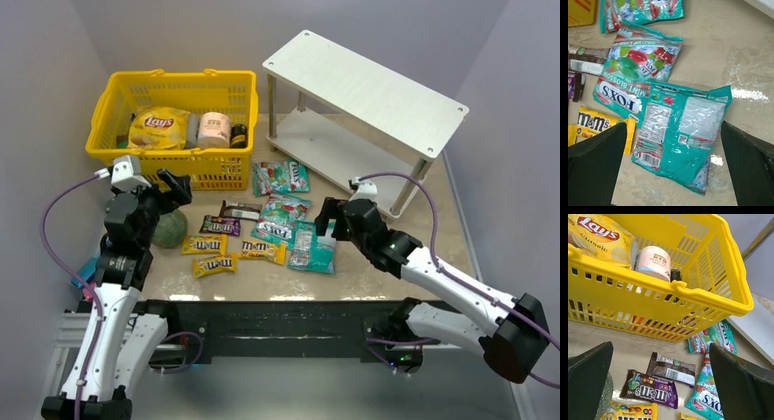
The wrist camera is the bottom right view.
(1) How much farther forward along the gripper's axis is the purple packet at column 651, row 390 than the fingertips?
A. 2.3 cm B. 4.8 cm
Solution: B.
